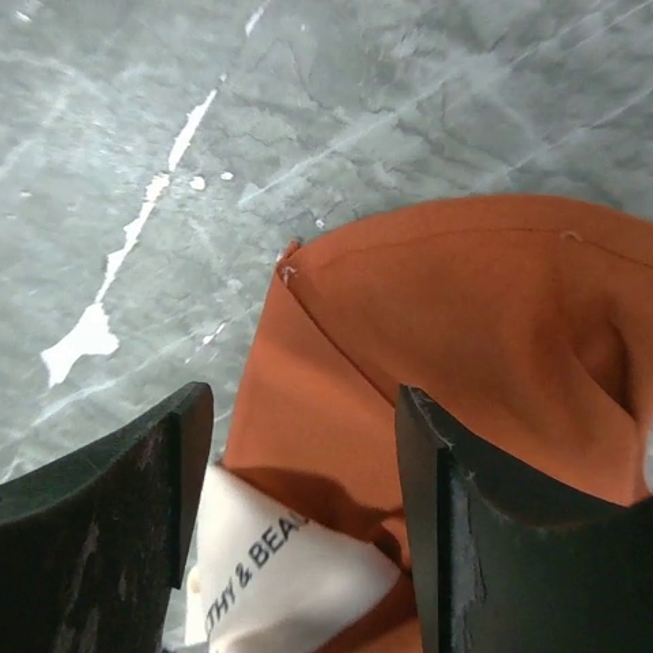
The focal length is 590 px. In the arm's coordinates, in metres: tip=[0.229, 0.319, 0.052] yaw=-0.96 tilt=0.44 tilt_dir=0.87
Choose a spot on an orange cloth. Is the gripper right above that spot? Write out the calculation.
Orange cloth: pixel (517, 302)
Spot straight below the gripper: (320, 339)
Error right in the picture ~ 0.056 m
Error up in the picture ~ 0.014 m
Picture right, in the arm's axes = (cos(yaw), sin(yaw)) = (cos(-0.96), sin(-0.96)) = (0.574, -0.819)
Picture up, in the arm's axes = (-sin(yaw), cos(yaw)) = (0.819, 0.574)
Move = error right * picture right + error up * picture up = 0.056 * (0.574, -0.819) + 0.014 * (0.819, 0.574) = (0.044, -0.038) m
Target = tip + move = (0.229, 0.319) + (0.044, -0.038) = (0.273, 0.281) m
Distance to move = sqrt(0.044**2 + (-0.038)**2) = 0.058 m
Lined up (within 0.02 m)? 0.058 >= 0.02, so no
